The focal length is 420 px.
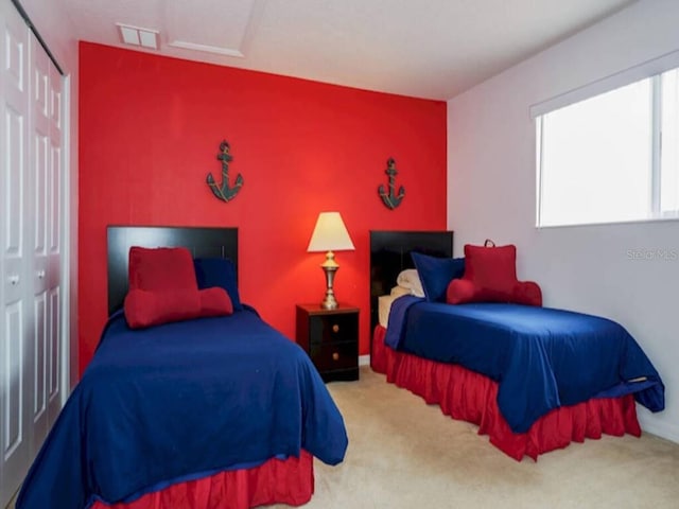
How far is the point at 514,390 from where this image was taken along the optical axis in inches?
81.0

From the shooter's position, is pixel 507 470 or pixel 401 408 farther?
pixel 401 408

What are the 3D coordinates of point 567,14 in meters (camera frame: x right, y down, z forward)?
(1.39, -1.47, 2.54)

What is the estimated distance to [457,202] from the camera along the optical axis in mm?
4004

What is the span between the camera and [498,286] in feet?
9.88

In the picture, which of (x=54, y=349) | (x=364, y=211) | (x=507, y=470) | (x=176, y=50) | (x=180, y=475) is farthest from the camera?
(x=364, y=211)

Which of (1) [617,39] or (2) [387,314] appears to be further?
(2) [387,314]

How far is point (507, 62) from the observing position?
10.7 ft

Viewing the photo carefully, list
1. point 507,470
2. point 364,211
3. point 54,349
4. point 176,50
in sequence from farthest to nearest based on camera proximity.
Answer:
point 364,211 → point 176,50 → point 54,349 → point 507,470

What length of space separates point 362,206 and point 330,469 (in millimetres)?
2317

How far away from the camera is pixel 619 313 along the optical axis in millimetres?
2537

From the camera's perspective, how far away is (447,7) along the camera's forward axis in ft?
8.14

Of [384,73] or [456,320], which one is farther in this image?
[384,73]

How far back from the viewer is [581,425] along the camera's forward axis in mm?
2248

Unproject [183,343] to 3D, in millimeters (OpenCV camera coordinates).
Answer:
(-669, 379, 1783)

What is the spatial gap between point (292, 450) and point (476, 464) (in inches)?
38.0

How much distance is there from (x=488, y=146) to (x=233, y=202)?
2217 mm

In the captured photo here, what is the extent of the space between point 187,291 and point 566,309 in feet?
8.17

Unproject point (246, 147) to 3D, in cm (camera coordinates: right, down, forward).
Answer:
(-74, -86, 334)

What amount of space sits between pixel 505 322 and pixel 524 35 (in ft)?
6.42

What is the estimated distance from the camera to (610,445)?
7.26 feet

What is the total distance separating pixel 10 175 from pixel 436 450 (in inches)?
91.9

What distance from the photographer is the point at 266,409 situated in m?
1.61
